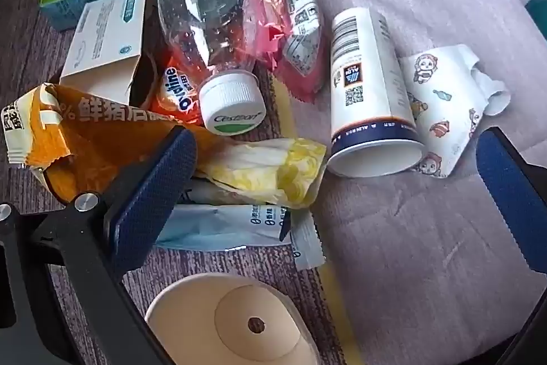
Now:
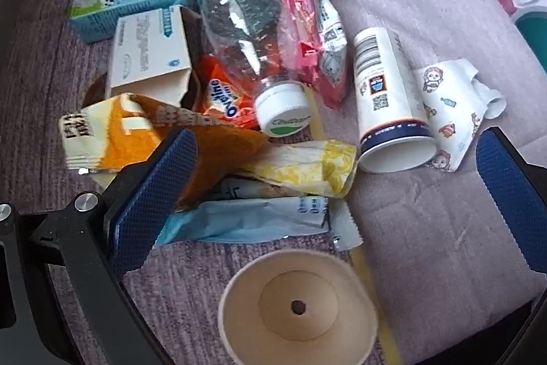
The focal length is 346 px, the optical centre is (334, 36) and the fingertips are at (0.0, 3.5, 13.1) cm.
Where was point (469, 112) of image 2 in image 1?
[467, 107]
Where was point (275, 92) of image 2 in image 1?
[219, 83]
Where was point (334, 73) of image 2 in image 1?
[302, 60]
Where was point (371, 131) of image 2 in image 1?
[342, 130]
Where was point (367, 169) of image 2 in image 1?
[341, 173]
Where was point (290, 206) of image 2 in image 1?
[242, 215]
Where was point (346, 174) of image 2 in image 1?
[309, 180]
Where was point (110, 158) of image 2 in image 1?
[34, 153]
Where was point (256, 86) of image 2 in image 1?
[202, 75]
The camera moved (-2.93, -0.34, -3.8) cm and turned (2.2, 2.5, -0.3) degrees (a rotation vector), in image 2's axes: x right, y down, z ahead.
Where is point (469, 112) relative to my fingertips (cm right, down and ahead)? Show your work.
In image 1: (467, 107)
Lens distortion: too large to triangulate
Depth ≈ 27.2 cm
Right of the camera ≈ 11.4 cm
Down from the camera ≈ 6.4 cm
From the fingertips = (right, down, depth) − fingertips = (11.4, 6.4, 27.2) − (0.0, 3.5, 13.1) = (11.4, 2.9, 14.1) cm
If I closed now, would that point be between the fingertips? no
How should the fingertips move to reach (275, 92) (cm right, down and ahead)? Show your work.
In image 1: (219, 83)
Lens distortion: small
Without the rotation = (219, 83) rotated by (-2.2, -2.5, 0.3) degrees = (201, 97)
Parallax in x = 201 − 275 = -74 px
Pixels from centre = 201 − 334 = -133 px
Depth = (focal length × move right − pixels from centre × move ahead) ÷ parallax = (346 × (-2.93) − (-133) × (-3.8)) ÷ (-74) = (-1013.78 − 505.4) ÷ (-74) = -1519.18 ÷ (-74) = 20.5 cm
Right of the camera = (x − centre x) × depth ÷ focal length = (275 − 334) × 20.5 ÷ 346 = -3.5 cm
Down from the camera = (y − centre y) × depth ÷ focal length = (92 − 36) × 20.5 ÷ 346 = 3.3 cm
From the fingertips = (right, down, depth) − fingertips = (-3.5, 3.3, 20.5) − (0.0, 3.5, 13.1) = (-3.5, -0.2, 7.4) cm
If I closed now, would that point be between the fingertips? no
